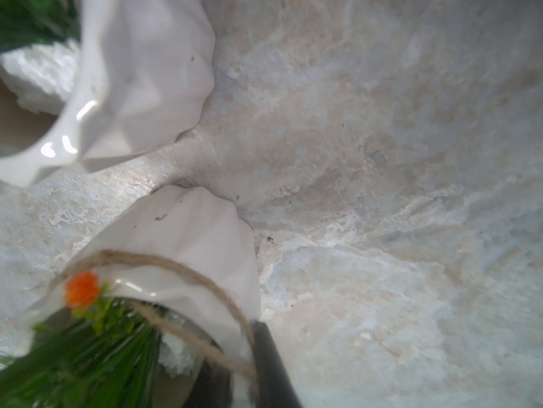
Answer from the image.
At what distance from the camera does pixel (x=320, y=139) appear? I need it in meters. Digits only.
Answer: 0.132
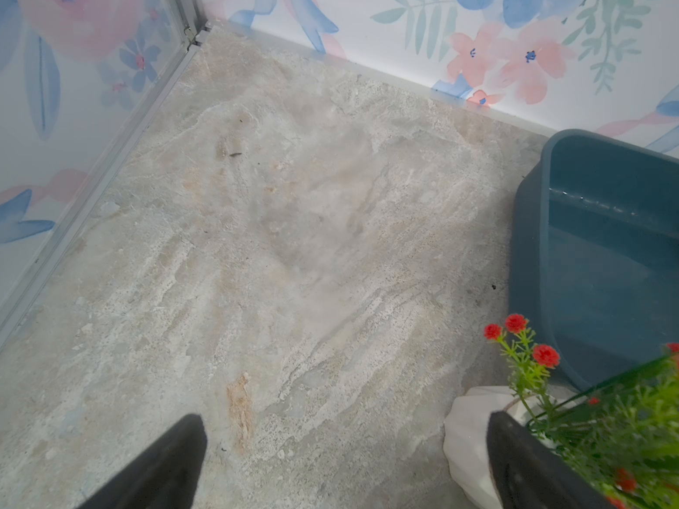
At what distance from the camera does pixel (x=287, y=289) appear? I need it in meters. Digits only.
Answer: 0.285
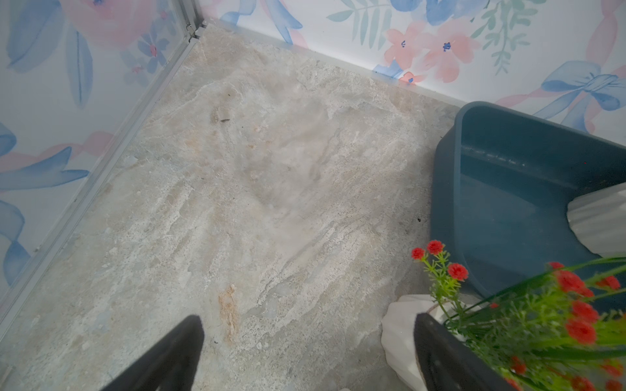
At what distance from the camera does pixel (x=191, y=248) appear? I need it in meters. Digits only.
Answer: 0.262
